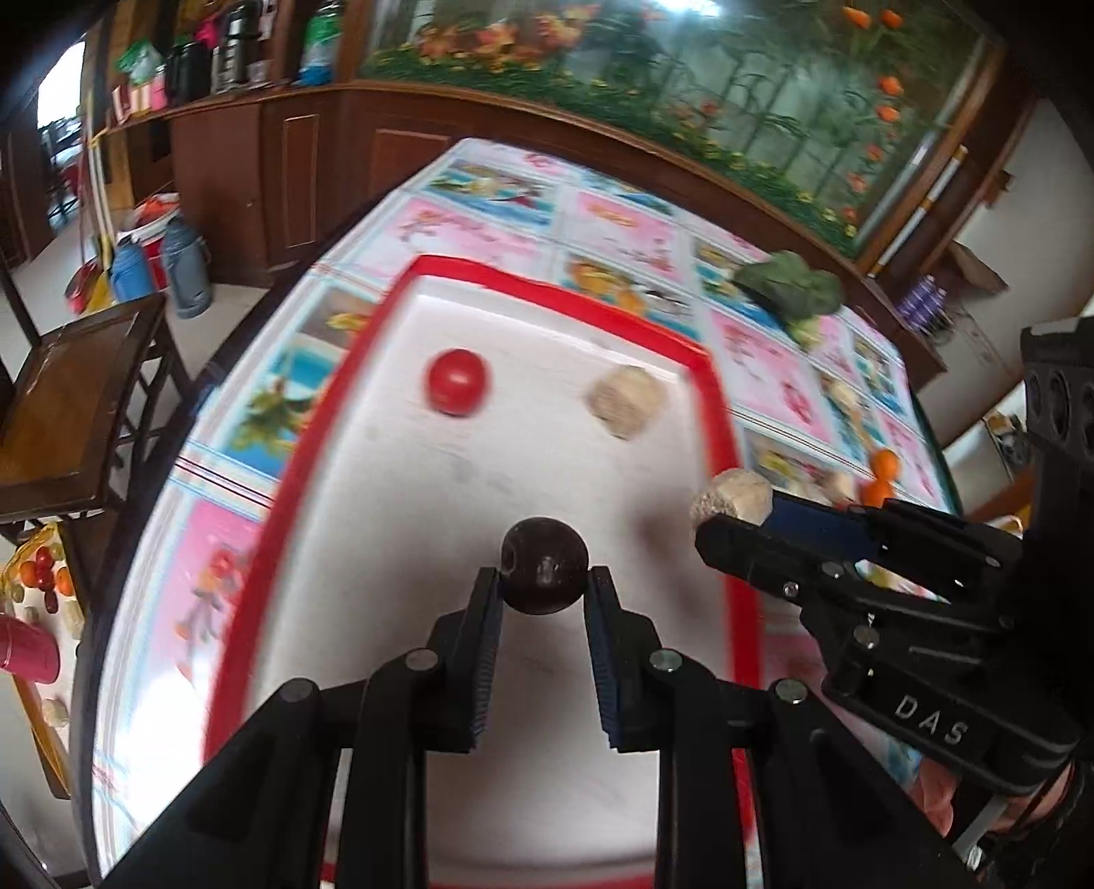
How wide is the red tomato seen at (457, 377), so I know how far to open the claw?
a) 28 mm b) 15 mm c) 8 mm d) 52 mm
Answer: a)
Do you know how wide the dark round fruit seen at (545, 556) is?
Answer: 24 mm
How far from the red tomato seen at (457, 377) is the dark round fruit seen at (545, 556)?
a) 103 mm b) 53 mm
Answer: a)
